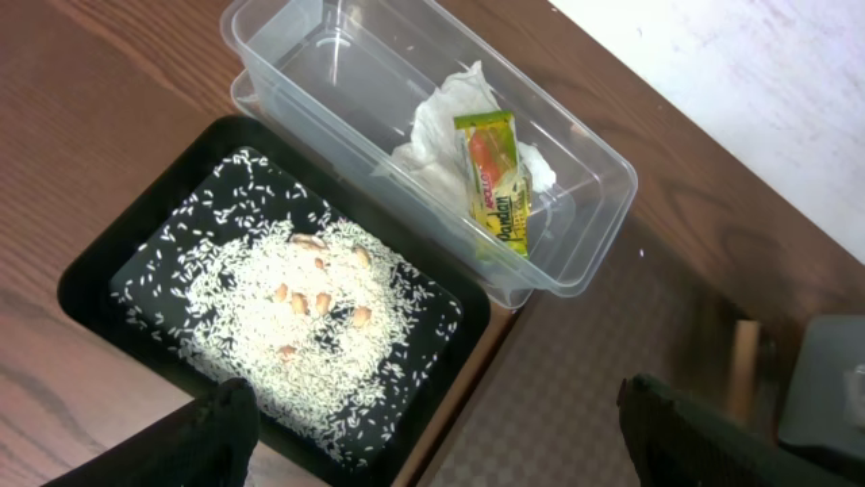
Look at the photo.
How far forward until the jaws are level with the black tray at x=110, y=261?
217 millimetres
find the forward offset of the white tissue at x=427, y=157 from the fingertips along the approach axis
327 millimetres
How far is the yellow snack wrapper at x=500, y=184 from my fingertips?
318 millimetres
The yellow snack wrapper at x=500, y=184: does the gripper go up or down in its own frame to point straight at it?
Down
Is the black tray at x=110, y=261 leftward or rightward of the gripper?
Left
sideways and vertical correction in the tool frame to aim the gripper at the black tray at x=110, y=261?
Left by 246 millimetres and down by 84 millimetres
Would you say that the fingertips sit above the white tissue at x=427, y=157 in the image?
No
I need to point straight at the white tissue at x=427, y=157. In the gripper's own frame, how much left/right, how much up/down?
Left by 8 millimetres and down by 34 millimetres
